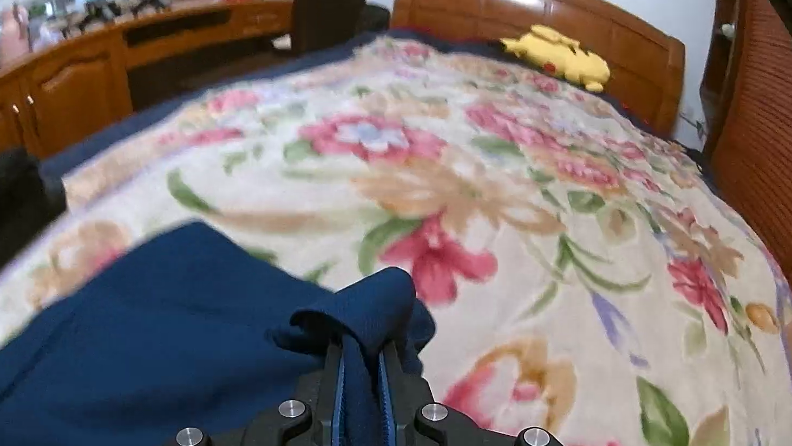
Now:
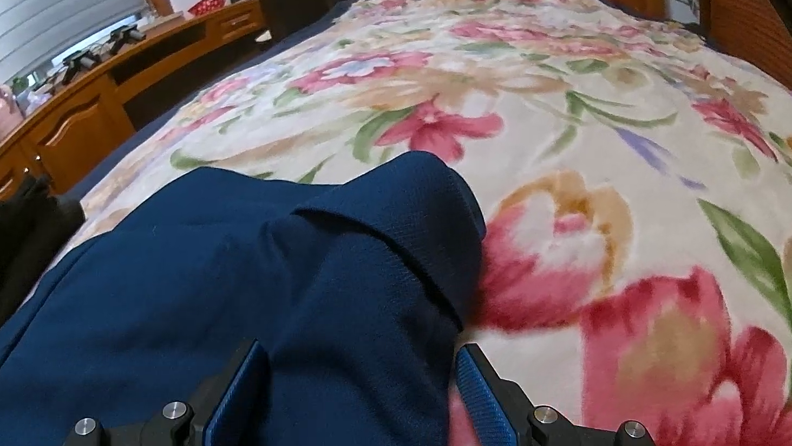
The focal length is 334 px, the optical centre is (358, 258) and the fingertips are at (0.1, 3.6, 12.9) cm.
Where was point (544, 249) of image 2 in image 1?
[500, 413]
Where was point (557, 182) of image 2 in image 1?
[526, 349]
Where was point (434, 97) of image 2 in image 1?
[442, 212]
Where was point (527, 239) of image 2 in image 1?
[490, 402]
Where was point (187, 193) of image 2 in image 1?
[190, 259]
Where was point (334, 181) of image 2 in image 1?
[333, 287]
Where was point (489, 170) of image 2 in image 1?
[474, 323]
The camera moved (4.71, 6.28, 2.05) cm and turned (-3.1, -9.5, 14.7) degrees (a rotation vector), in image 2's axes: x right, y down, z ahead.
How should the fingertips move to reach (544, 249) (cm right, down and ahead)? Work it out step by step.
In image 1: (500, 413)
Lens distortion: too large to triangulate
Depth ≈ 14.4 cm
Right of the camera ≈ 9.0 cm
Down from the camera ≈ -0.4 cm
From the fingertips = (right, down, depth) − fingertips = (9.0, -0.4, 14.4) − (0.1, 3.6, 12.9) = (8.9, -4.0, 1.5) cm
Is that point where the fingertips would close? no
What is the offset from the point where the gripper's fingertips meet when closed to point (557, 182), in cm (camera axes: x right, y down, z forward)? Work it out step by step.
In image 1: (526, 349)
Lens distortion: too large to triangulate
Depth ≈ 17.3 cm
Right of the camera ≈ 12.1 cm
Down from the camera ≈ -4.6 cm
From the fingertips = (right, down, depth) − fingertips = (12.1, -4.6, 17.3) − (0.1, 3.6, 12.9) = (12.0, -8.2, 4.4) cm
Is that point where the fingertips would close? no
